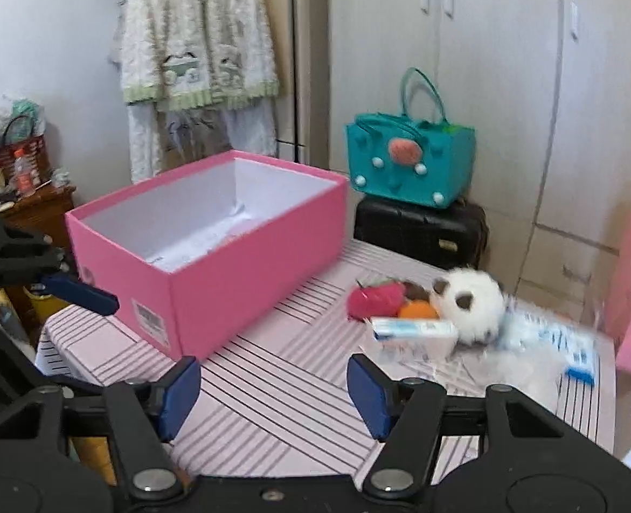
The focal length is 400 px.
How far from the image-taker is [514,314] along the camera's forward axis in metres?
0.437

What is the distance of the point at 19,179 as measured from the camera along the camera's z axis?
113.6cm

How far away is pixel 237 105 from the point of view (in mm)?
1361

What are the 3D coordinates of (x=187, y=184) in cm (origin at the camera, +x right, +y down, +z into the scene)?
(-17.9, -10.4, 54.2)

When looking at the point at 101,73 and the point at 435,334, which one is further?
the point at 101,73

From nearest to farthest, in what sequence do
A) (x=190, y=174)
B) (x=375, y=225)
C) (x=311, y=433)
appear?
(x=311, y=433) → (x=190, y=174) → (x=375, y=225)

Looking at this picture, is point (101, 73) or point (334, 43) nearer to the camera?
point (334, 43)

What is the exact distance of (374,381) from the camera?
10.7 cm

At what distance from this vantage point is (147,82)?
42.57 inches

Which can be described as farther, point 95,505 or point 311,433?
point 311,433

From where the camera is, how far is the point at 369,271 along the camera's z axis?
527 millimetres

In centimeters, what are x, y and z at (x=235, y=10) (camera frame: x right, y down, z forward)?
(-25.5, -87.0, 120.3)

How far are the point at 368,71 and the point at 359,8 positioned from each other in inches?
8.25

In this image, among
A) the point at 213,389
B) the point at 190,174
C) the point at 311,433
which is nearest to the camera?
the point at 311,433

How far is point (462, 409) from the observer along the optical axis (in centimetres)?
8.7

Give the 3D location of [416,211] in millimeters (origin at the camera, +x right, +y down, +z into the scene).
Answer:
(270, -120, 1044)

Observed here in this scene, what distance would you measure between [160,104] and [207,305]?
1083 millimetres

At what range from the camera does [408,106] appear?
3.731ft

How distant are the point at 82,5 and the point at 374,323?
5.888 ft

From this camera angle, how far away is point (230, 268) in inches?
14.26

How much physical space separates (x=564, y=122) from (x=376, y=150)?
0.547 metres

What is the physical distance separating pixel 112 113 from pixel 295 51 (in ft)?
3.463

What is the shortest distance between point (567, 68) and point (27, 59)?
6.230 ft
